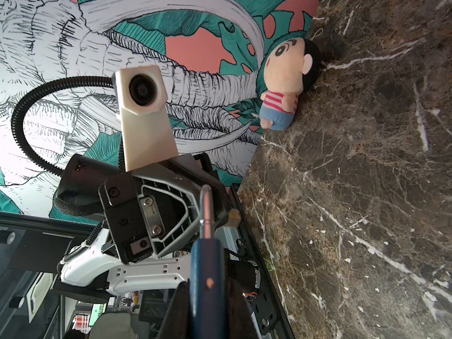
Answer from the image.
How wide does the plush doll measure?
~3.5 inches
